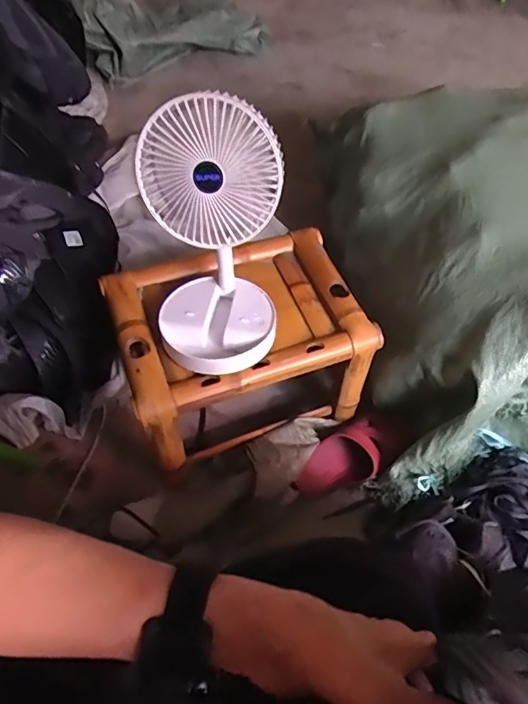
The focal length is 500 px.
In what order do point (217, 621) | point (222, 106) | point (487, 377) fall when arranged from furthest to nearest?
point (487, 377), point (222, 106), point (217, 621)

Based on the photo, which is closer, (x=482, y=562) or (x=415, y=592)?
(x=415, y=592)

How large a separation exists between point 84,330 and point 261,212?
430 mm

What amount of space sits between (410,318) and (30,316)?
0.608 metres

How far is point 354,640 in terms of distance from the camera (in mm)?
251

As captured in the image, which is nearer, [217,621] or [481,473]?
[217,621]

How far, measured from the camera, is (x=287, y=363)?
69.6 cm

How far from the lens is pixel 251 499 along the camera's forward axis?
28.57 inches

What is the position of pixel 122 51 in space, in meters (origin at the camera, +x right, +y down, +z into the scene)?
(-0.465, -0.985, 1.663)

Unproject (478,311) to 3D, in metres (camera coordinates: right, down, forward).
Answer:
(0.294, -0.055, 0.675)

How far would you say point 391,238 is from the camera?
0.850m

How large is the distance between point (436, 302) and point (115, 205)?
2.955ft

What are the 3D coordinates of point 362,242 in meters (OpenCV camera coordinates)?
(0.184, -0.203, 0.926)

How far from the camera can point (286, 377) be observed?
0.705 m

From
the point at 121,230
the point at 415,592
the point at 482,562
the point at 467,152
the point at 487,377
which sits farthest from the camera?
the point at 121,230

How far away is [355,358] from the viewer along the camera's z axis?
727 mm

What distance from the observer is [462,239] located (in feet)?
2.443

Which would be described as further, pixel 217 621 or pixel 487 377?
pixel 487 377

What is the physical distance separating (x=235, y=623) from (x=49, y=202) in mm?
696

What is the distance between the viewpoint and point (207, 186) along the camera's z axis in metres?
0.570

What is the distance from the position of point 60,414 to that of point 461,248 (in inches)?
27.67

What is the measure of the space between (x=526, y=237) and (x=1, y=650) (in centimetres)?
75.4

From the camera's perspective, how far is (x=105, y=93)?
1.771m
